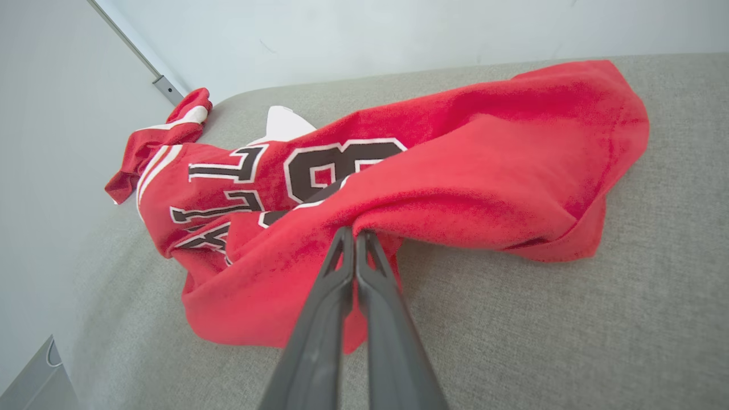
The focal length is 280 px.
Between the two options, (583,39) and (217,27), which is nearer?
(583,39)

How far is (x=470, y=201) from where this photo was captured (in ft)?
0.35

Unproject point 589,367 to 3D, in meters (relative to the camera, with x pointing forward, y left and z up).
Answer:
(0.104, -0.088, -0.064)

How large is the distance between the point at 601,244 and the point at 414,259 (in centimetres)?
9.0

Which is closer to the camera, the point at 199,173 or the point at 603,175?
the point at 603,175

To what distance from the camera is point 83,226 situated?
758mm

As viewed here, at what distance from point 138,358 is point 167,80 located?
3.025 ft

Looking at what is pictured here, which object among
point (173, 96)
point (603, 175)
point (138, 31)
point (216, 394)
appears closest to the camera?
point (603, 175)

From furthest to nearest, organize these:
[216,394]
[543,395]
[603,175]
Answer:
[216,394], [603,175], [543,395]

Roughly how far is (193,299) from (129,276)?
190 millimetres

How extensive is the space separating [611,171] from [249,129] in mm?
361

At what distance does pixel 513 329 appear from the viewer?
0.12 m

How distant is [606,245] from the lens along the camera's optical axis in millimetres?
127

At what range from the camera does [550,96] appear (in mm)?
148

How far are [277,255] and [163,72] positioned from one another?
3.339ft

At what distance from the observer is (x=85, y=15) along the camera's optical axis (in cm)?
67.0

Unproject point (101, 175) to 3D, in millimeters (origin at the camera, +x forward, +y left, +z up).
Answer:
(772, 749, 81)

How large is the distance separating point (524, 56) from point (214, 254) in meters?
0.44

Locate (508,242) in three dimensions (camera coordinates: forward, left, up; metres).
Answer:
(0.110, -0.058, -0.015)

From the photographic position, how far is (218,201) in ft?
0.56

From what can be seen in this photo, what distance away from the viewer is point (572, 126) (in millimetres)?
147

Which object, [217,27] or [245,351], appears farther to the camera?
[217,27]

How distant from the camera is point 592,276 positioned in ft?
0.40
